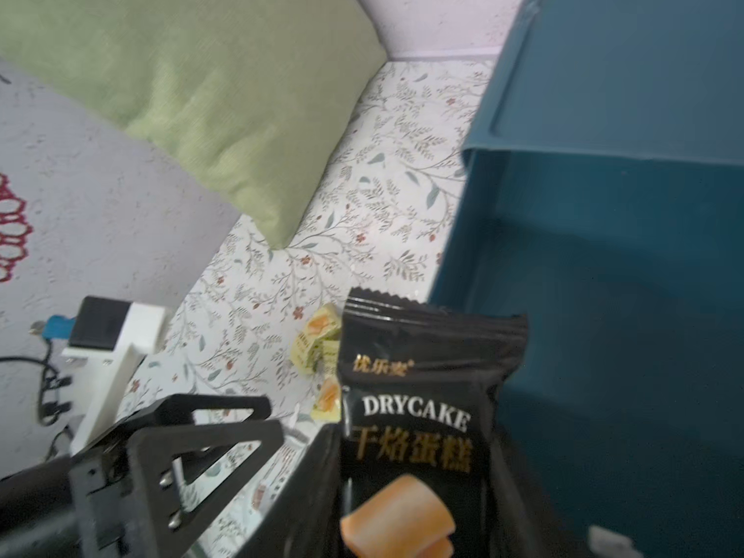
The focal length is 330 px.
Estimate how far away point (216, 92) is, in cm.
38.6
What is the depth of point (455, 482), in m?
0.075
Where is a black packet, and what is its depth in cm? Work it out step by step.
Position in the image: (427, 364)
Edges: (342, 411), (492, 436)
Size in the image = √((492 - 342)² + (436 - 411)²) = 152 px
Real size ≈ 3.7 cm
Distance = focal length · real size / size in the image = 330 · 3.7 / 152 = 8.0 cm
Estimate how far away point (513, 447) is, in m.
0.082
